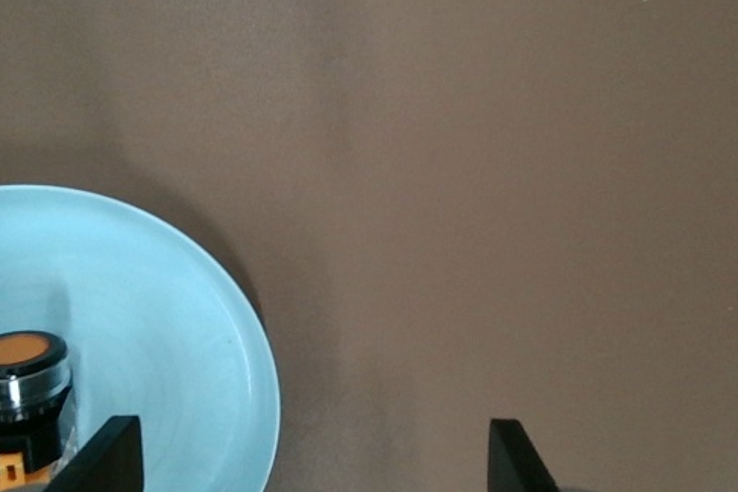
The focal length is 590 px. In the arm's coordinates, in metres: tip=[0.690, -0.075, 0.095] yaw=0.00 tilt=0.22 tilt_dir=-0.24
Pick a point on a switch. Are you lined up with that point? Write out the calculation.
Switch: pixel (15, 401)
Where the gripper would land: (281, 339)
Offset right in the picture ≈ -0.097 m
Offset up in the picture ≈ -0.001 m
Picture right, in the arm's axes = (cos(yaw), sin(yaw)) = (cos(0.00), sin(0.00)) = (1.000, 0.000)
Picture up, in the arm's axes = (-sin(yaw), cos(yaw)) = (0.000, 1.000)
Move = offset right * picture right + offset up * picture up = -0.097 * (1.000, 0.000) + (-0.001) * (0.000, 1.000) = (-0.097, -0.001) m
Goal = tip + move = (0.690, -0.075) + (-0.097, -0.001) = (0.593, -0.076) m
Distance to move = sqrt((-0.097)^2 + (-0.001)^2) = 0.097 m
Lined up (within 0.02 m)? 0.097 >= 0.02, so no
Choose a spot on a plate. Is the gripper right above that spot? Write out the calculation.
Plate: pixel (189, 359)
Where the gripper would land: (281, 339)
Offset right in the picture ≈ -0.040 m
Offset up in the picture ≈ -0.004 m
Picture right, in the arm's axes = (cos(yaw), sin(yaw)) = (cos(0.00), sin(0.00)) = (1.000, 0.000)
Picture up, in the arm's axes = (-sin(yaw), cos(yaw)) = (0.000, 1.000)
Move = offset right * picture right + offset up * picture up = -0.040 * (1.000, 0.000) + (-0.004) * (0.000, 1.000) = (-0.040, -0.004) m
Goal = tip + move = (0.690, -0.075) + (-0.040, -0.004) = (0.650, -0.079) m
Distance to move = sqrt((-0.040)^2 + (-0.004)^2) = 0.040 m
Lined up (within 0.02 m)? 0.040 >= 0.02, so no
